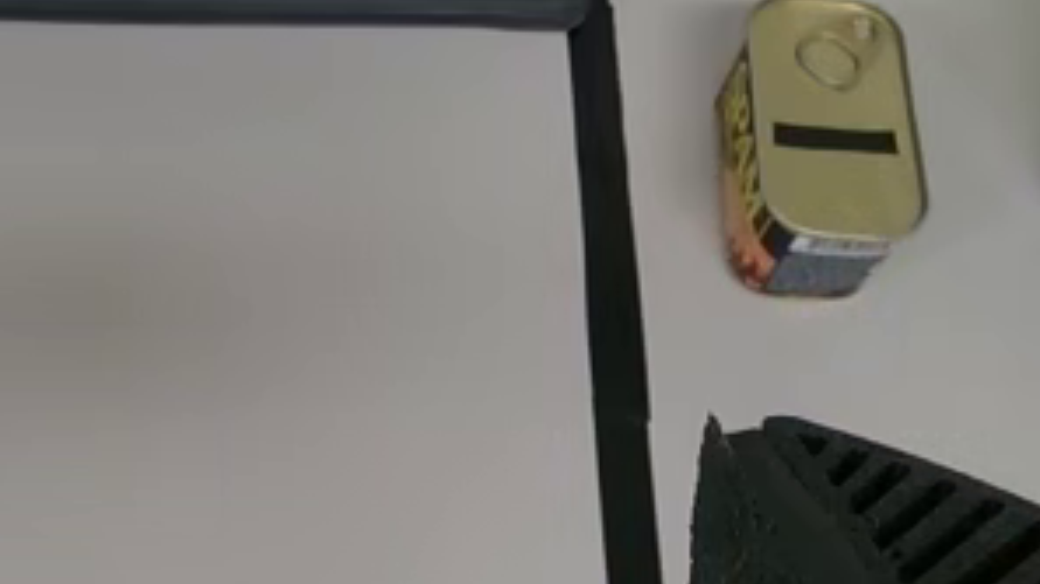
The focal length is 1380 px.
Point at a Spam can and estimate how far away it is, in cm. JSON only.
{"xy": [814, 110], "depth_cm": 47.5}
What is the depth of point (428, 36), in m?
0.542
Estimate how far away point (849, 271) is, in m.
0.471
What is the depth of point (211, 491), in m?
0.461
